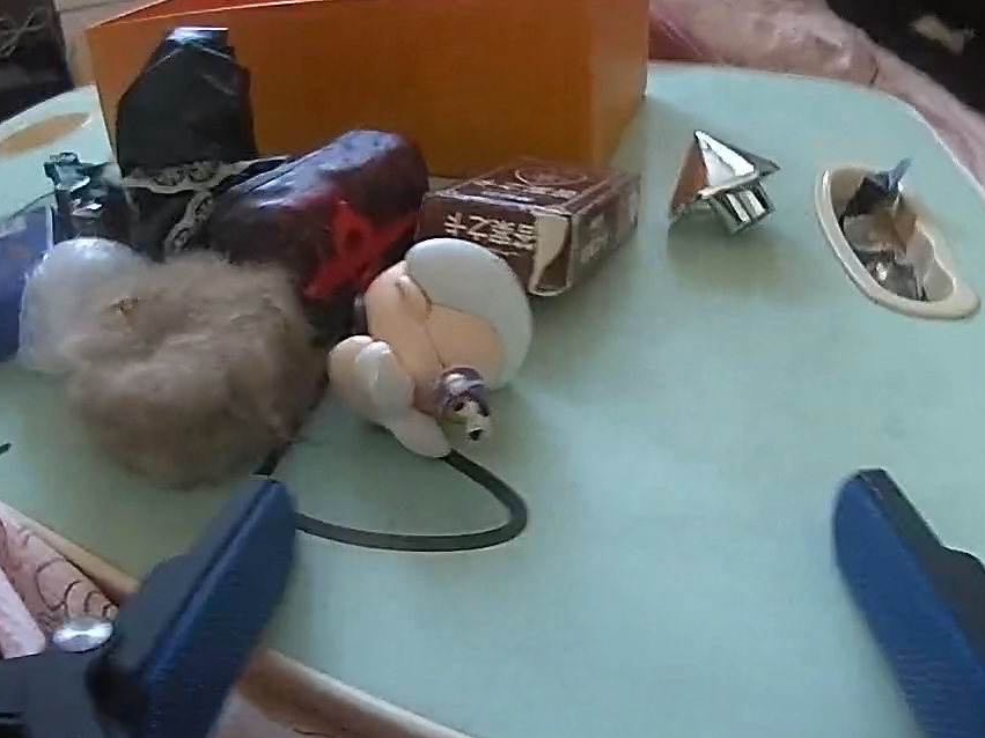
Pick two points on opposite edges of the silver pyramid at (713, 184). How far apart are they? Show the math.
True size ≈ 2.9 cm
Endpoints: (680, 174), (771, 203)
Size in pixels = √((771 - 680)² + (203 - 174)²) = 96 px
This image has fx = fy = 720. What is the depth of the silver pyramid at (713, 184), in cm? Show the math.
Distance = focal length × true size / size in pixels = 720 × 2.9 / 96 = 21.8 cm
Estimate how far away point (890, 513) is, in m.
0.092
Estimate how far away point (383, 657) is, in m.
0.097
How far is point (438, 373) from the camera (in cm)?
12.5
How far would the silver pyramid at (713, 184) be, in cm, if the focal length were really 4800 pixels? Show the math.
Distance = focal length × true size / size in pixels = 4800 × 2.9 / 96 = 145.0 cm
